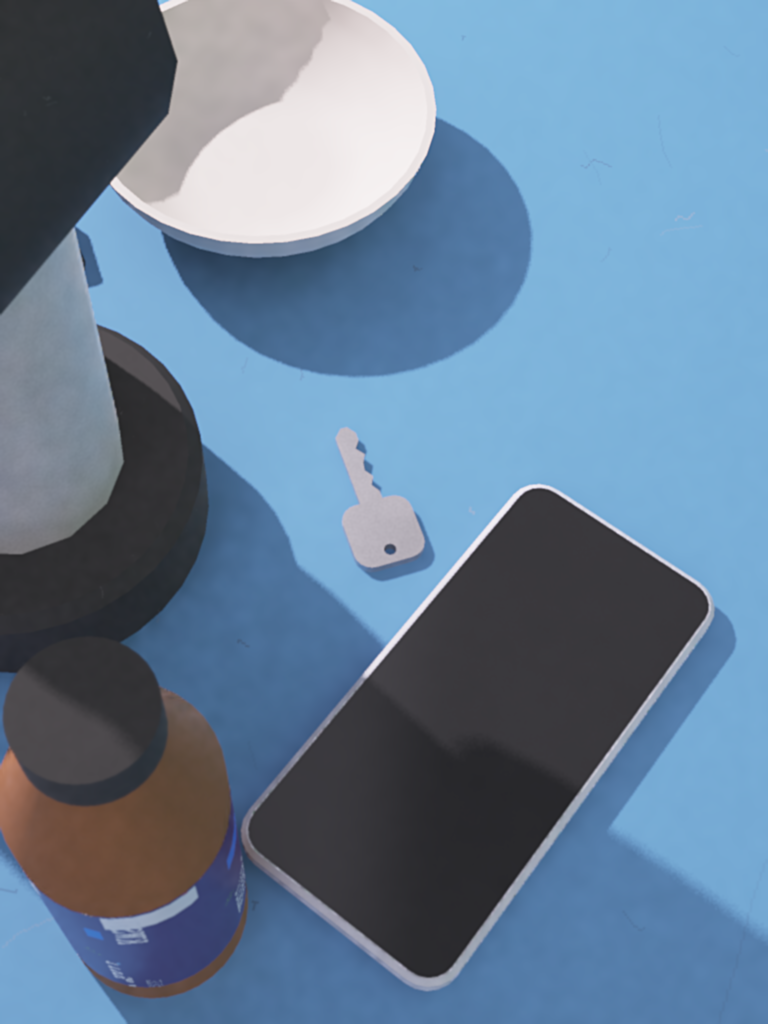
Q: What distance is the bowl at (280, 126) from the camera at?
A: 54.6 cm
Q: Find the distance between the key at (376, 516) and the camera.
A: 46.8 cm
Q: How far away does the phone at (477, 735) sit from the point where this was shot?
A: 42.8 cm
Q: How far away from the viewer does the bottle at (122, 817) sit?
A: 29.2 cm
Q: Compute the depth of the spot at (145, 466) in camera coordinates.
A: 43.7 cm
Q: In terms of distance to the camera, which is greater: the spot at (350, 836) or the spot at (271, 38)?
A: The spot at (271, 38)
